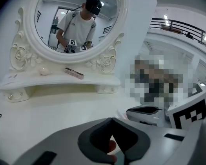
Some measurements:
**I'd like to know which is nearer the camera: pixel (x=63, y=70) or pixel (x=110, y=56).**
pixel (x=63, y=70)

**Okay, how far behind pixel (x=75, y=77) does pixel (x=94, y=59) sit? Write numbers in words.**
eight centimetres

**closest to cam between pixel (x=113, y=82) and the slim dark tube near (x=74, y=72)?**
the slim dark tube near (x=74, y=72)

